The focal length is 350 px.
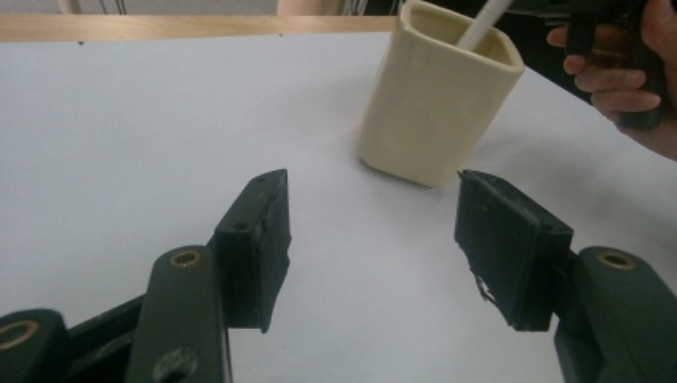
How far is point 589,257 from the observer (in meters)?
0.064

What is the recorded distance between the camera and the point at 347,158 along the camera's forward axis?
0.926 ft

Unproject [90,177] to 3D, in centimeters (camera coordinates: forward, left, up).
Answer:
(20.4, 14.7, 0.8)

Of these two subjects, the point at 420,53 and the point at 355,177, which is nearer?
the point at 420,53

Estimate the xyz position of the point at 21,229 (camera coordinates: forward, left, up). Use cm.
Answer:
(17.3, 16.0, -1.9)

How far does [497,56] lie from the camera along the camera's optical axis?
0.248 metres

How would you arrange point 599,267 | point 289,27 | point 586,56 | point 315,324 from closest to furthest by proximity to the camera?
1. point 599,267
2. point 315,324
3. point 586,56
4. point 289,27

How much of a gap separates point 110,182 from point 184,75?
13.7 cm

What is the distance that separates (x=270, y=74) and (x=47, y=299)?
26.0 cm

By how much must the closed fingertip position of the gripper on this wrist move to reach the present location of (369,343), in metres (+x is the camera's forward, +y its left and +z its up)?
(0.067, -0.006, -0.077)

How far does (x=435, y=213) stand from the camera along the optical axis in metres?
0.265

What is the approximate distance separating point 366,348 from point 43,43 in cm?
33.8

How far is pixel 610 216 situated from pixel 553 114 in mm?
202

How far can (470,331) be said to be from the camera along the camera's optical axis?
199 mm

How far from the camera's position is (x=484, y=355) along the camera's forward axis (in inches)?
7.51

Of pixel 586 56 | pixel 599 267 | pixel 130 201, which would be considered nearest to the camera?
pixel 599 267

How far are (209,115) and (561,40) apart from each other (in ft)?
0.957

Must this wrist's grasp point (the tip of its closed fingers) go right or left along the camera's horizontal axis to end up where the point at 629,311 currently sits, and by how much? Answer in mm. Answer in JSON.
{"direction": "right", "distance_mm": 35}

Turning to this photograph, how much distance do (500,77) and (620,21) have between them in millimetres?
140

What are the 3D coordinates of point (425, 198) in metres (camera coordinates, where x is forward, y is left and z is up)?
(0.274, -0.068, -0.005)

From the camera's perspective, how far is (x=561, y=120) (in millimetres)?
471

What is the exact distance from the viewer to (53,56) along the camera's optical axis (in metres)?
0.271

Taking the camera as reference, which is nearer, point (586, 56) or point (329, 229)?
point (329, 229)

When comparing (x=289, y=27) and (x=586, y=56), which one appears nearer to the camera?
(x=586, y=56)

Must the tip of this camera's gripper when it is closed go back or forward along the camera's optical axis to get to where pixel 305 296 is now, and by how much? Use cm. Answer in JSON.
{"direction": "forward", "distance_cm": 7.7}

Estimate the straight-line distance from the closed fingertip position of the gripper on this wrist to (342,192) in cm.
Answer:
14.2

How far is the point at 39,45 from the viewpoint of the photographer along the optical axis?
10.85 inches
